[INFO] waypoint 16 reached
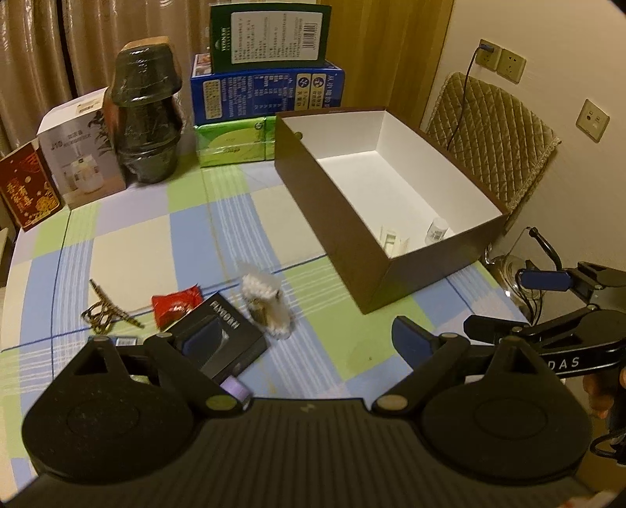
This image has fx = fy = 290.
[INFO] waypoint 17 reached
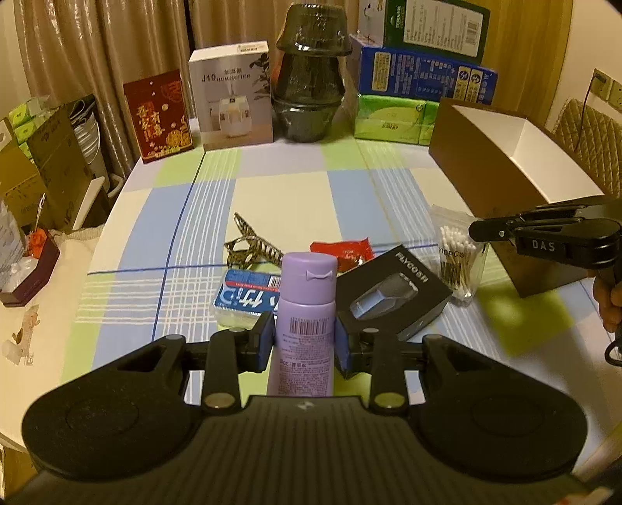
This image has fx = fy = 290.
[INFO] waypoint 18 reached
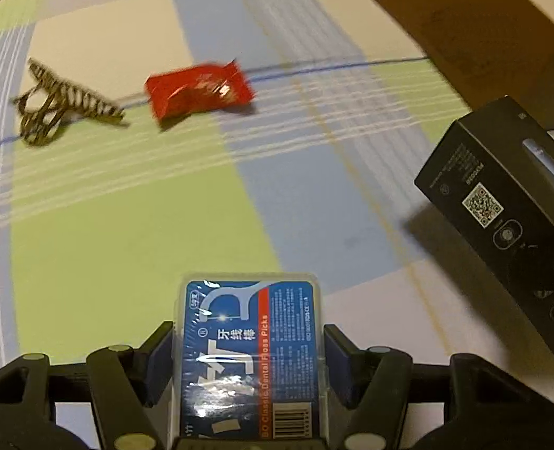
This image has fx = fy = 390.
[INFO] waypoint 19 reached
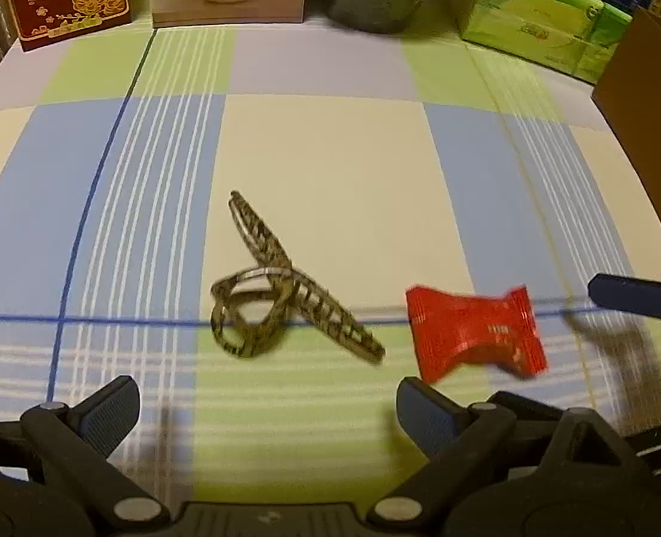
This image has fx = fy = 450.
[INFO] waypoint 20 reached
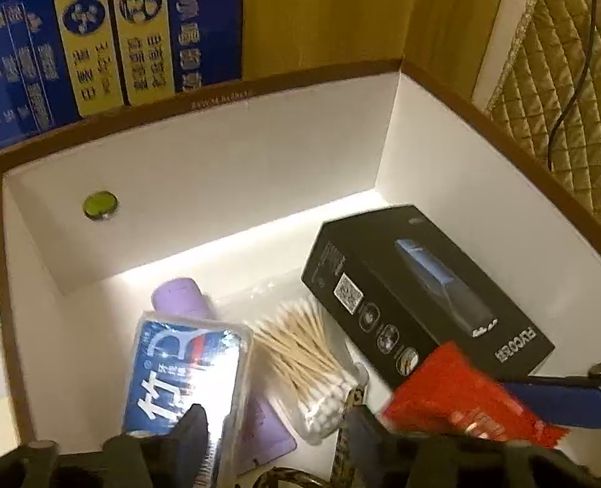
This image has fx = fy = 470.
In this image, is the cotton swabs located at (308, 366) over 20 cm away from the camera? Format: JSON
{"result": true}
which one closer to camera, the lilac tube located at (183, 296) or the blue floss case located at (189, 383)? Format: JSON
{"result": "blue floss case"}
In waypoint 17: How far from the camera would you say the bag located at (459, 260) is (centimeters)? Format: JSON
{"result_cm": 26.1}
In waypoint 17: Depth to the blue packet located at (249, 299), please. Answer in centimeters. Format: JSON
{"result_cm": 26.8}
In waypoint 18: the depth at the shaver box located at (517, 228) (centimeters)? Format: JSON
{"result_cm": 14.7}
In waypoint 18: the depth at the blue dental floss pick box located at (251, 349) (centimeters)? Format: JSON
{"result_cm": 13.0}
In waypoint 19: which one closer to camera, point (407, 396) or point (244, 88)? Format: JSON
{"result": "point (407, 396)"}
